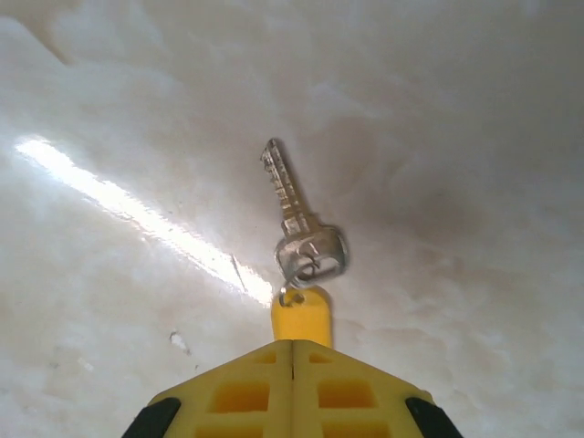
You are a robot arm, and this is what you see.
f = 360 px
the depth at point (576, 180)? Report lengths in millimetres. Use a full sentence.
The z-distance from the camera to point (576, 180) is 118 millimetres.

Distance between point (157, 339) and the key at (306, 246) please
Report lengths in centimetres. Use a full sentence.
Going straight from point (157, 339) to the key at (306, 246) covers 7.2 centimetres.

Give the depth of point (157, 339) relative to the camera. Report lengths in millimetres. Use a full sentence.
The camera sees point (157, 339) at a depth of 144 millimetres.

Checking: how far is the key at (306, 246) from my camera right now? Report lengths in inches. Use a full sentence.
Seen from the camera, the key at (306, 246) lies at a depth of 5.0 inches.

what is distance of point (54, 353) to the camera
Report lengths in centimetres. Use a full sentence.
From where the picture was taken, point (54, 353) is about 14.7 centimetres away.

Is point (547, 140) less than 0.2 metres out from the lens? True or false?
true

